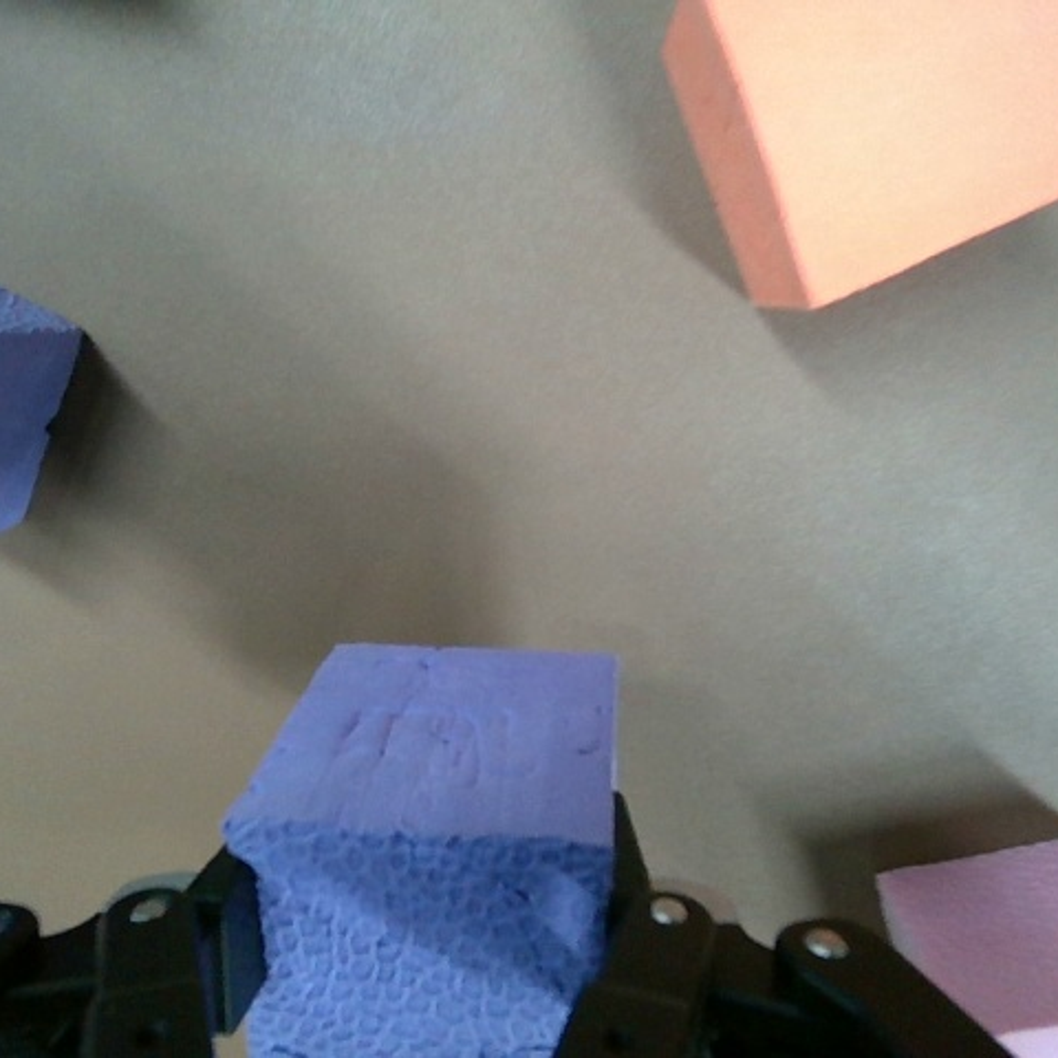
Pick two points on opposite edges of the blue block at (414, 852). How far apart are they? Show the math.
True size ≈ 5.8 cm
Edges: (231, 849), (610, 857)
Size in pixels = sqrt((610 - 231)^2 + (857 - 849)^2) = 379 px
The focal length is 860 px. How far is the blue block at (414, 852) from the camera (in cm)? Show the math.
Depth = focal length * true size / size in pixels = 860 * 5.8 / 379 = 13.2 cm
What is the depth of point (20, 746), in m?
0.26
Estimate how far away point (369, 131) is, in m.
0.20
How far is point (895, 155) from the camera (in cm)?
14.3
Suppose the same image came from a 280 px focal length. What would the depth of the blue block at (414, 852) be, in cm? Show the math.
Depth = focal length * true size / size in pixels = 280 * 5.8 / 379 = 4.3 cm
